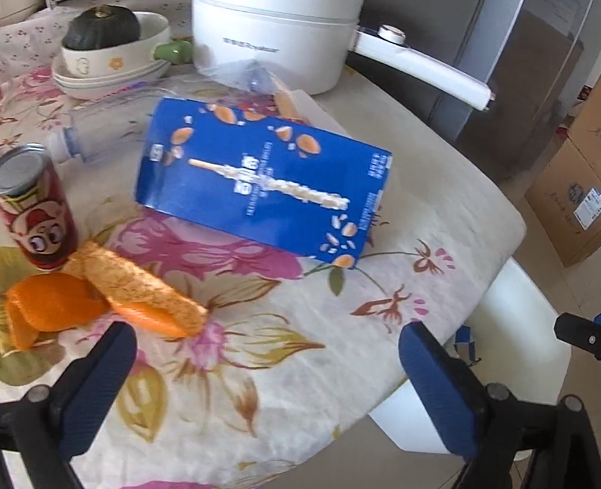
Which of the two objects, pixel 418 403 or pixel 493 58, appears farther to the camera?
pixel 493 58

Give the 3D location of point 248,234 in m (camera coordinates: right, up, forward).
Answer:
(-0.038, 0.007, 0.230)

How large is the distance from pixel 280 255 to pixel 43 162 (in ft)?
0.602

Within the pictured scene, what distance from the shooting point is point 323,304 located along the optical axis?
22.7 centimetres

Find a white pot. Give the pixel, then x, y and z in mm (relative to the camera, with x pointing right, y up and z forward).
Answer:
(276, 39), at (-22, 225, 299)

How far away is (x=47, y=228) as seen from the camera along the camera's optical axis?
0.535 ft

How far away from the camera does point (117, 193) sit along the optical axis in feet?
0.806

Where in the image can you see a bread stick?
(141, 291)

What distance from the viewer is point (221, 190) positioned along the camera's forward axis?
22.3 centimetres

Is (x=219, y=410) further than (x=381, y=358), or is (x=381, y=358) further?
(x=381, y=358)

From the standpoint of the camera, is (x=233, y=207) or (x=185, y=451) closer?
(x=185, y=451)

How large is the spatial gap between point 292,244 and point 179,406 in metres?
0.136

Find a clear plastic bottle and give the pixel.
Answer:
(99,138)

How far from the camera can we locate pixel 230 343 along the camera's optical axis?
19.8cm

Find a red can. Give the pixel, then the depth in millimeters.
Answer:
(32, 211), 145 millimeters

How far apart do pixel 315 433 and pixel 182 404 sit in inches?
3.30

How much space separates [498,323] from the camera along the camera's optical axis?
0.421 m

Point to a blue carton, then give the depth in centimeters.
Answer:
[265,182], 22.0 centimeters

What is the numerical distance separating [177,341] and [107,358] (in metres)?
0.115

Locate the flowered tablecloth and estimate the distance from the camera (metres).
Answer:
(260, 366), 0.192 metres

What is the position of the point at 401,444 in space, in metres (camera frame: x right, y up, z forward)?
(0.175, -0.328, 0.434)

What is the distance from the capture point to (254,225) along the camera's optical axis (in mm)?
228

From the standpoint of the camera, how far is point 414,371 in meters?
0.099
